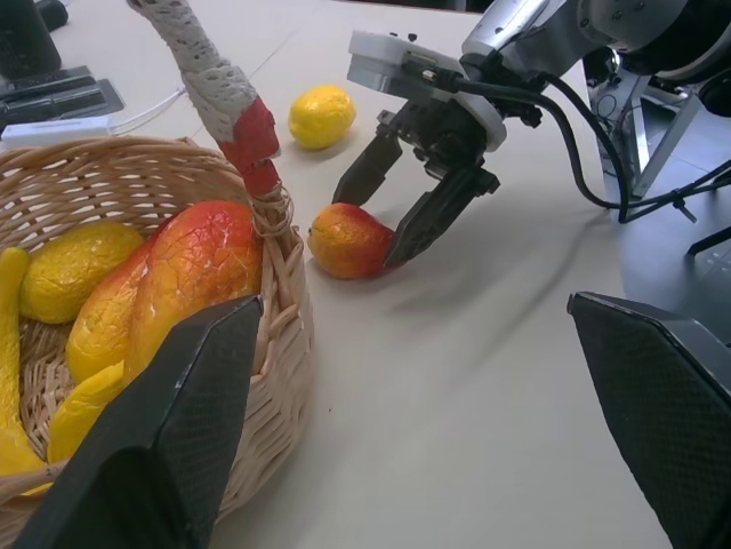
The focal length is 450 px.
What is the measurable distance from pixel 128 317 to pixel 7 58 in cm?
47.6

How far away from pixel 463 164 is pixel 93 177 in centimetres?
22.9

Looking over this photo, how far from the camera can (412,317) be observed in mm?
299

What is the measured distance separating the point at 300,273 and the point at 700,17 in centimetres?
26.2

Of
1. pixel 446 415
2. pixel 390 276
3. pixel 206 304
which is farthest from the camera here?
pixel 390 276

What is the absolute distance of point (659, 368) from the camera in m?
0.07

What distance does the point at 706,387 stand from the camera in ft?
0.20

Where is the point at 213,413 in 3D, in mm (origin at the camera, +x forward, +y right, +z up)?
(72, -24, -22)

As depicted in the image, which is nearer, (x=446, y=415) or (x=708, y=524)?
(x=708, y=524)

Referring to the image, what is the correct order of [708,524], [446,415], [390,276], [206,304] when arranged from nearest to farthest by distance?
[708,524] → [206,304] → [446,415] → [390,276]

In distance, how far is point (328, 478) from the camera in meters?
0.23

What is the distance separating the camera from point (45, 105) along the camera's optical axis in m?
0.49

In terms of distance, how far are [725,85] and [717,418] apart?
30.8cm

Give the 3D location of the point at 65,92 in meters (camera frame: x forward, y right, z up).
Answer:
(0.511, -0.346, 0.212)

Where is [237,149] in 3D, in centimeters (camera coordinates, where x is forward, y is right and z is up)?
(16.9, -4.8, 4.8)

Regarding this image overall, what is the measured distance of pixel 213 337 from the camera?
75mm

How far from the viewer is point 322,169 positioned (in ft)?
1.35

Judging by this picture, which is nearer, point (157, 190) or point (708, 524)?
point (708, 524)

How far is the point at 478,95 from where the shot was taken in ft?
0.84

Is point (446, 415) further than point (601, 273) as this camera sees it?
No

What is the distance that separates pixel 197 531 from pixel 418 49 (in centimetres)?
24.6

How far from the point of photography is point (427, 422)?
0.824 ft
